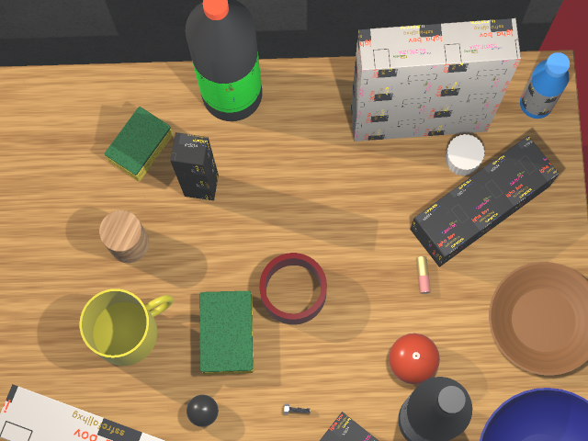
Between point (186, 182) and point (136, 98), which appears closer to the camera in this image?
point (186, 182)

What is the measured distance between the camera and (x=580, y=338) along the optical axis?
1.623 metres

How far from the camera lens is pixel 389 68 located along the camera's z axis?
1430 millimetres

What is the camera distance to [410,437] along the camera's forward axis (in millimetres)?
1547

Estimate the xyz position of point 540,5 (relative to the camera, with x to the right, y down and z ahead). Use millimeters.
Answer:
(384, -335, 1853)

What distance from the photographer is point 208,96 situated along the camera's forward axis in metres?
1.636

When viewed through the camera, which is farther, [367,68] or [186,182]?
[186,182]

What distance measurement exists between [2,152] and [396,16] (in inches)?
25.46

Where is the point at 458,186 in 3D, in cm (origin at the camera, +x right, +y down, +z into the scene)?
(22.3, -4.5, 161.4)

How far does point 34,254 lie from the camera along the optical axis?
1.671 m

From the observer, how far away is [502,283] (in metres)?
1.629

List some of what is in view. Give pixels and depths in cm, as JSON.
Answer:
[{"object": "mug", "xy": [121, 325], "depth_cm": 164.1}, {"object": "bottle", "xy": [546, 86], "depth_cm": 159.7}]

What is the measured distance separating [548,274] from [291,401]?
0.393 m

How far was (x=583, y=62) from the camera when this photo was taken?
265.8cm

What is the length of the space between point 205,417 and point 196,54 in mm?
475

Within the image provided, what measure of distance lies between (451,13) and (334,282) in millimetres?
505

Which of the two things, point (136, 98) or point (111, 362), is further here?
point (136, 98)

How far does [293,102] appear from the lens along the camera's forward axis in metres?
1.719
